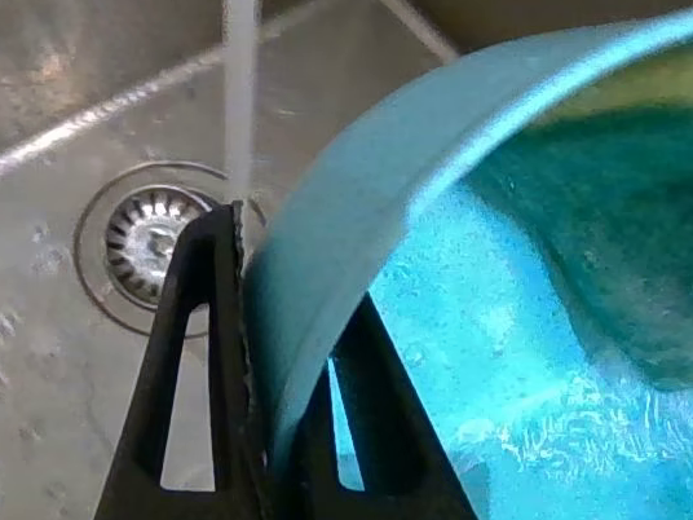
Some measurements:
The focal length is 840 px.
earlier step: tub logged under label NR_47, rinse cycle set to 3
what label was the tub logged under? label NR_47
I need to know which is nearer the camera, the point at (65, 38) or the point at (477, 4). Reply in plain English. The point at (65, 38), it seems.
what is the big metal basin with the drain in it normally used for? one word washing
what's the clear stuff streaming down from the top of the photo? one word water
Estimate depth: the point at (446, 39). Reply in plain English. Roughly 0.582 m.
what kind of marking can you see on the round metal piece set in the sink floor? it has a ring of dark slots around its edge.
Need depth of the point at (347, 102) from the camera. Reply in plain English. About 0.558 m.
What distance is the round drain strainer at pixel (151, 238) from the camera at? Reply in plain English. It's 0.494 m away.
